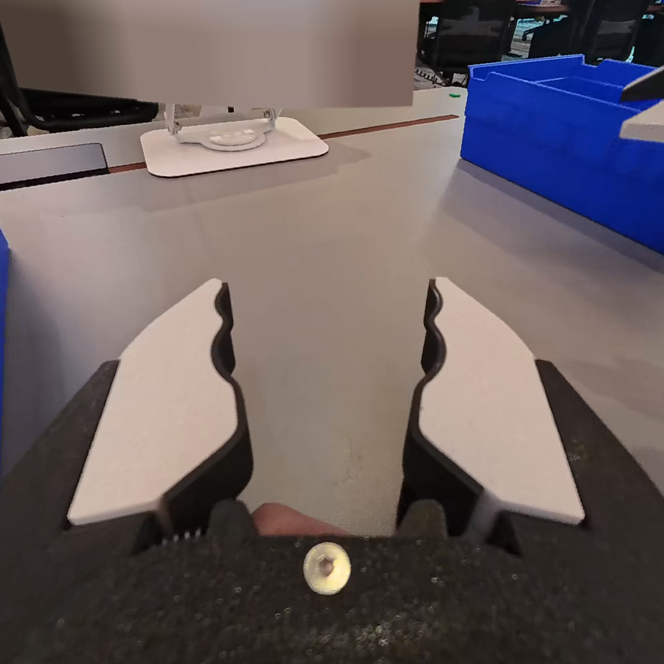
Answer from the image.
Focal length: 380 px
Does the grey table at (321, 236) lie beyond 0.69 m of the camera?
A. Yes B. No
B
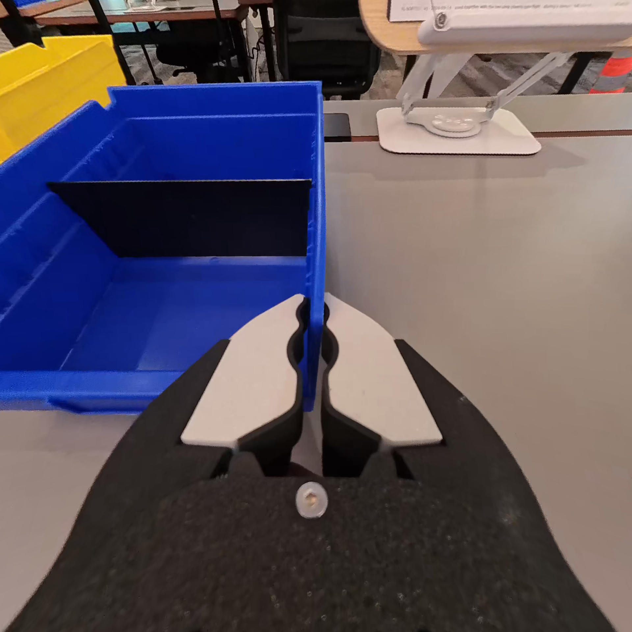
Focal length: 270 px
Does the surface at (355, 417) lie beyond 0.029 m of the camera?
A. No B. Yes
B
